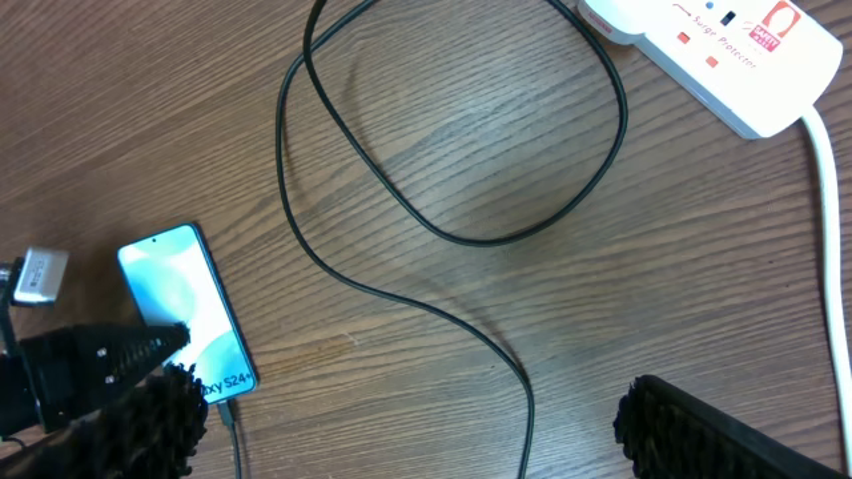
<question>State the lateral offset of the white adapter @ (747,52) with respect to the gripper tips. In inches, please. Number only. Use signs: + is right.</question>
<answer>+7.5</answer>
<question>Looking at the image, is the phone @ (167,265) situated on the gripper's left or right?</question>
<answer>left</answer>
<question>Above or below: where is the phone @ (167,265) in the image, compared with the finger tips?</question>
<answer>above</answer>
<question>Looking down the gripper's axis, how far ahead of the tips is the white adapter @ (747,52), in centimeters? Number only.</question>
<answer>20.6</answer>
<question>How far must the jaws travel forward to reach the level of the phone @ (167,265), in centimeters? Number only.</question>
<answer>26.1</answer>
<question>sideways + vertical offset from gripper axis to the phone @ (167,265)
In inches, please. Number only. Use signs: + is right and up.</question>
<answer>(-8.9, -4.3)</answer>
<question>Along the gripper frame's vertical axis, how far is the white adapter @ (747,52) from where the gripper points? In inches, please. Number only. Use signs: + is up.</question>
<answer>+2.6</answer>
